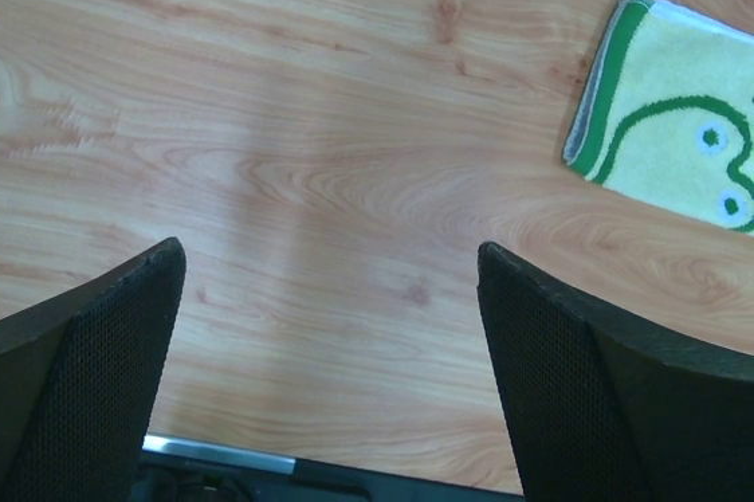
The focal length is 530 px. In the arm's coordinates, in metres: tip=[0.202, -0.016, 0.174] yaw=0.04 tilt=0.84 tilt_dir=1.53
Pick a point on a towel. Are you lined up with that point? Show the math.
Towel: at (660, 133)
Spot straight below the gripper: (307, 210)
Offset right in the picture ≈ 0.220 m
Offset up in the picture ≈ 0.050 m
Picture right, in the arm's axes = (cos(yaw), sin(yaw)) = (cos(0.04), sin(0.04)) = (0.999, 0.040)
Picture up, in the arm's axes = (-sin(yaw), cos(yaw)) = (-0.040, 0.999)
Move = offset right · picture right + offset up · picture up = 0.220 · (0.999, 0.040) + 0.050 · (-0.040, 0.999) = (0.218, 0.059) m
Target = tip + move = (0.202, -0.016) + (0.218, 0.059) = (0.420, 0.043) m
Distance to move = √(0.218² + 0.059²) = 0.226 m
Lined up (within 0.02 m)? 0.226 ≥ 0.02, so no
